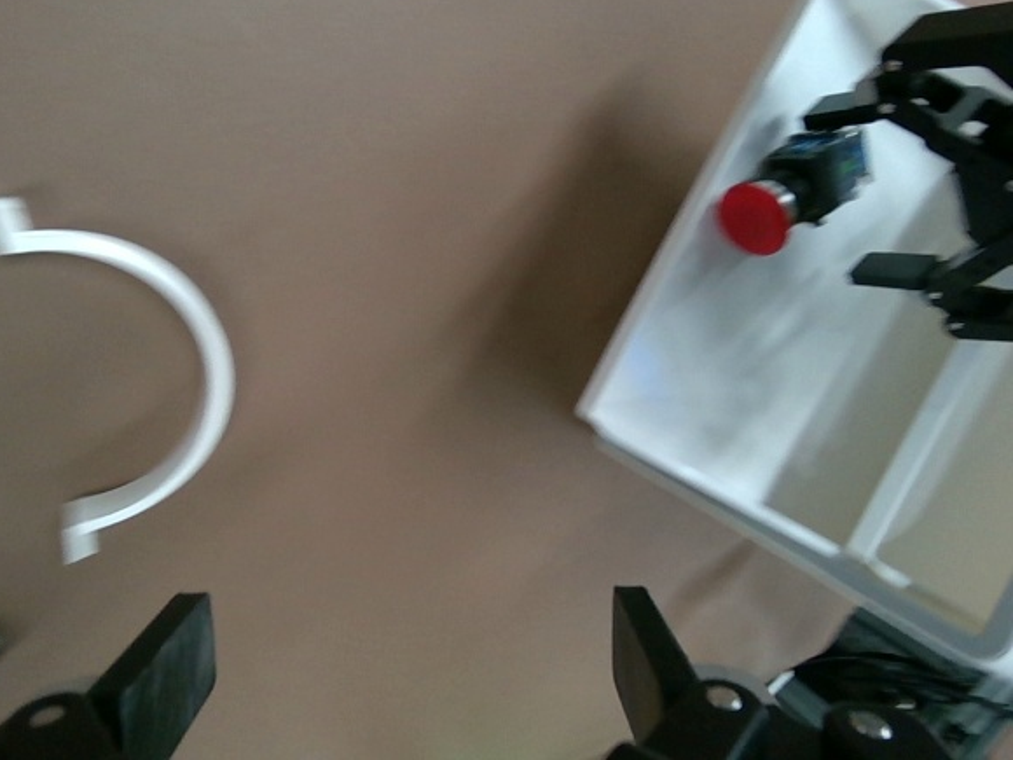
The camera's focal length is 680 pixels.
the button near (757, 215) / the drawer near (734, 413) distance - 0.138 meters.
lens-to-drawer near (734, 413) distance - 0.439 meters.
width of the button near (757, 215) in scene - 0.042 meters.
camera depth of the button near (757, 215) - 0.362 meters.
